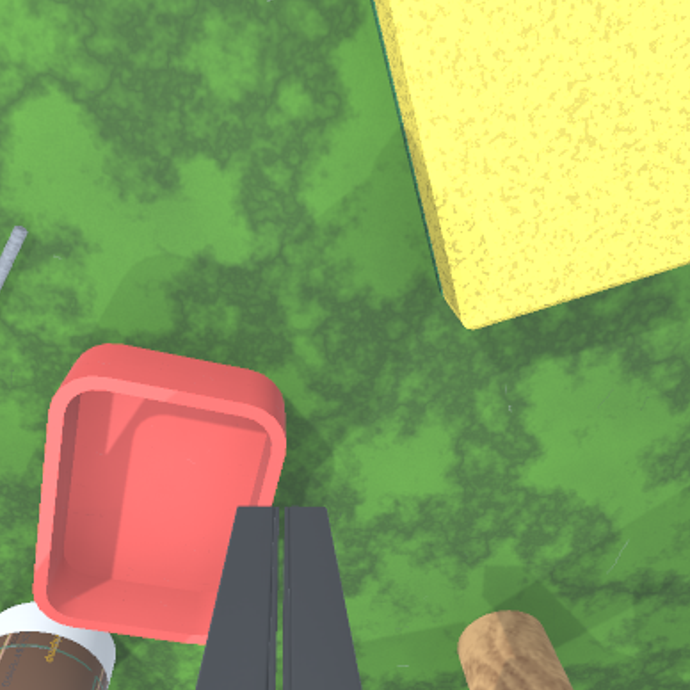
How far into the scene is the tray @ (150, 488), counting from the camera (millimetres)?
228 mm
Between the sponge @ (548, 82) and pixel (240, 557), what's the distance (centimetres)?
13.2 cm
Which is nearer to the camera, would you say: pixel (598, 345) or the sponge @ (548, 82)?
the sponge @ (548, 82)
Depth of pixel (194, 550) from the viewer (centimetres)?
24.1 cm
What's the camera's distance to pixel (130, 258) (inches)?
7.9 in
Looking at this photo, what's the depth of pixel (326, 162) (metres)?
0.196 m
